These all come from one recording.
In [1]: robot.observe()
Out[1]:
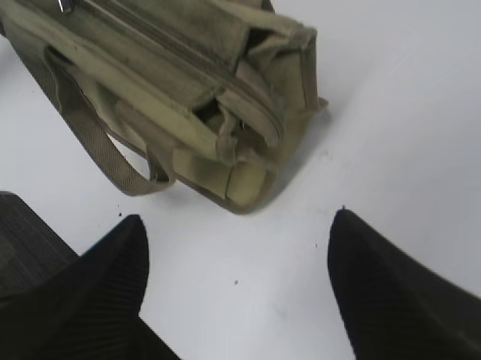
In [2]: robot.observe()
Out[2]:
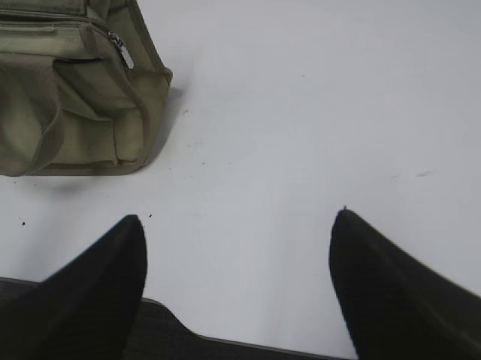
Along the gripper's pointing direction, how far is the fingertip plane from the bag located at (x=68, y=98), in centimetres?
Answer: 27.0 cm.
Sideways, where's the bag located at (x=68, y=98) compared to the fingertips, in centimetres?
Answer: 16.4 cm to the left.
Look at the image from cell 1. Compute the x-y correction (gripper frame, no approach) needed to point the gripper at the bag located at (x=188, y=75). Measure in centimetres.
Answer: 3.2 cm to the left, 2.4 cm up.
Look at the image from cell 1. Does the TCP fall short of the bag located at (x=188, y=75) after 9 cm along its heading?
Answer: Yes.
